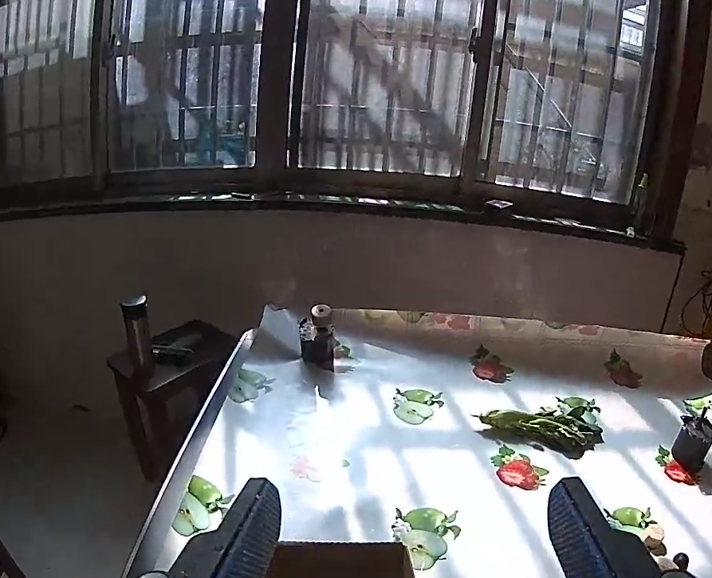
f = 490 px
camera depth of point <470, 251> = 144 centimetres
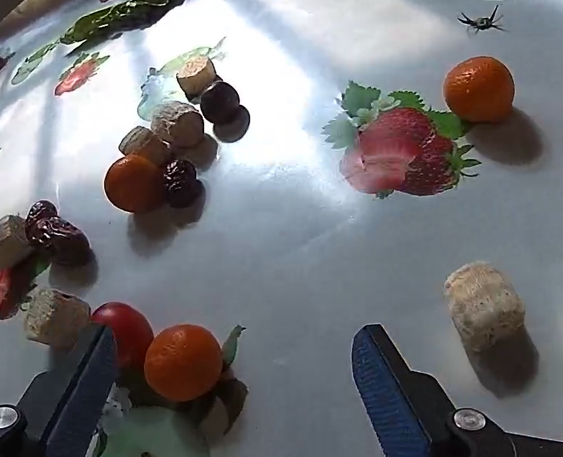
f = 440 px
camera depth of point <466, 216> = 18 centimetres
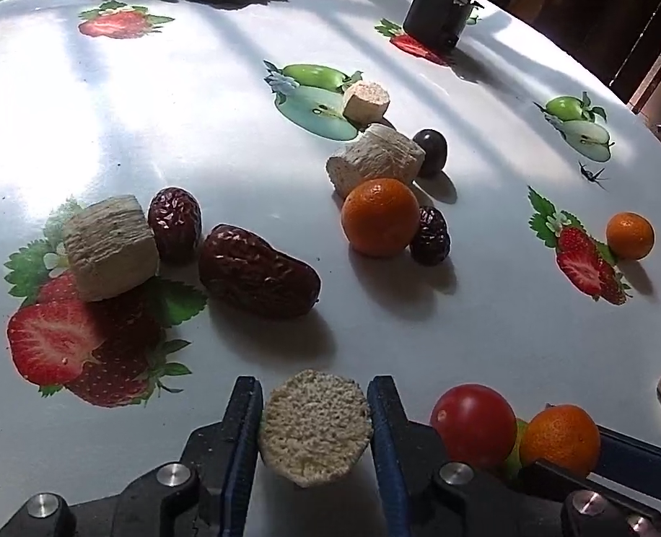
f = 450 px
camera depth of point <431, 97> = 31 centimetres
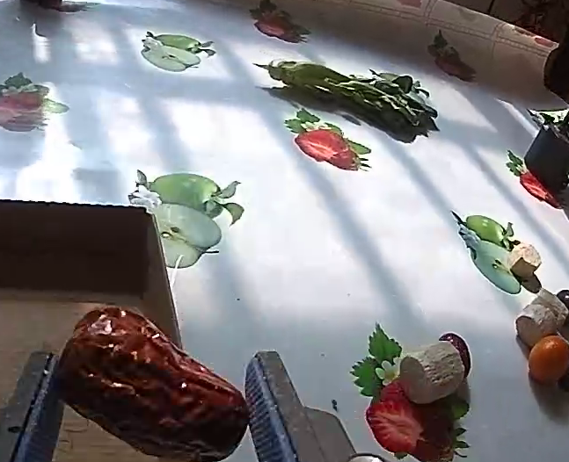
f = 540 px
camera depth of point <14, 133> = 37 centimetres
